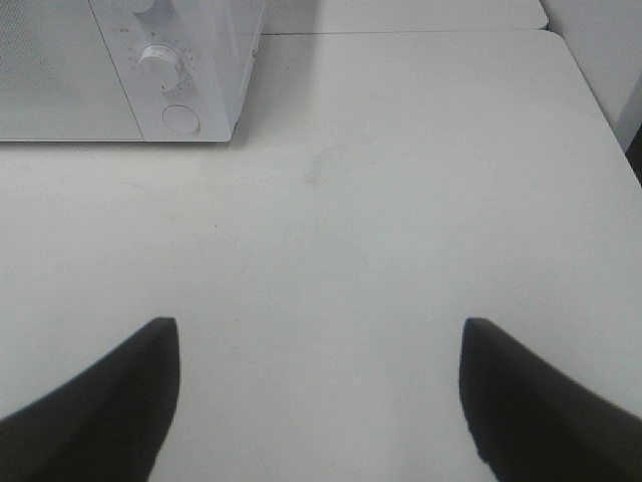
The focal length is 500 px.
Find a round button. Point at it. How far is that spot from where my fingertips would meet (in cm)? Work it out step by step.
Where the fingertips would meet: pixel (321, 352), depth ≈ 12.0 cm
Round button: pixel (181, 118), depth ≈ 50.5 cm
Forward = object depth − fingertip depth = 50.5 − 12.0 = 38.5 cm
Right of the fingertips ≈ -14.1 cm
Down from the fingertips ≈ -13.5 cm
Straight-line distance = √(forward² + right² + down²) = √(38.5² + (-14.1)² + (-13.5)²) = 43.2 cm
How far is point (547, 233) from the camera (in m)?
0.451
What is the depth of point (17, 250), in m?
0.461
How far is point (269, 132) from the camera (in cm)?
55.9
